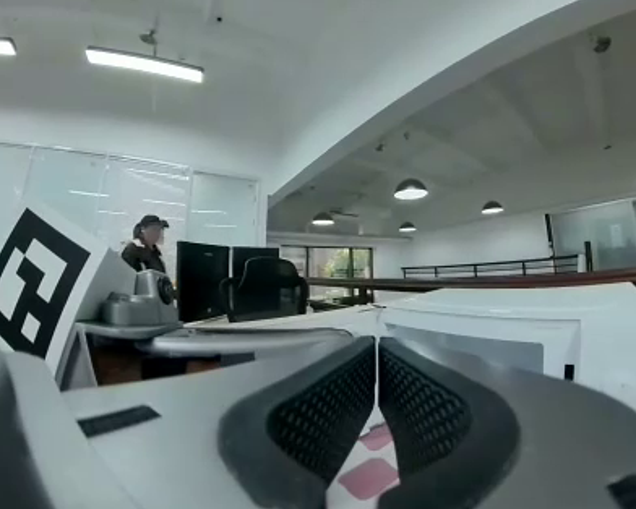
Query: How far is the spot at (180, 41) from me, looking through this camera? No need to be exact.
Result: 8 ft.
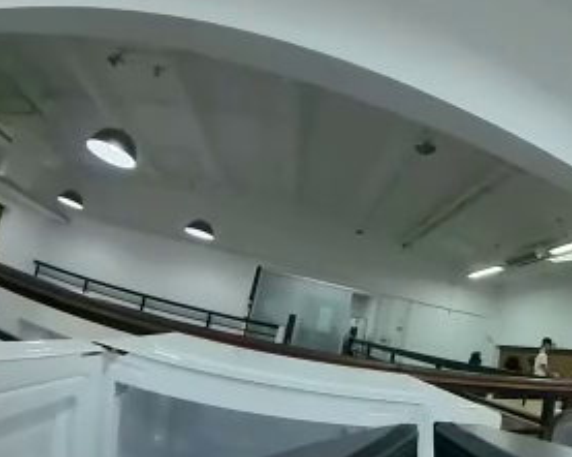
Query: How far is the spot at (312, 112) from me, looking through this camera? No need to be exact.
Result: 12 ft.
